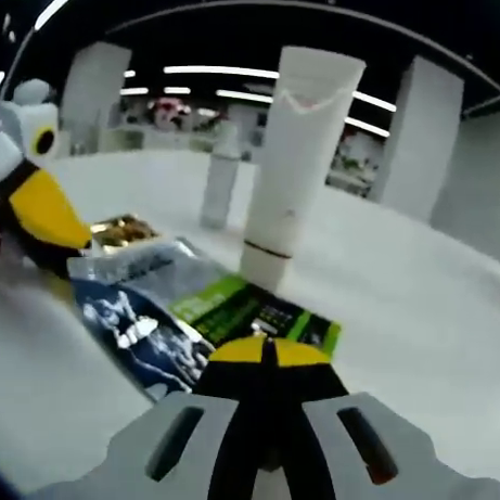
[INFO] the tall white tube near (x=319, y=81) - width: 4 cm
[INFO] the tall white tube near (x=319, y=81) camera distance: 12 cm
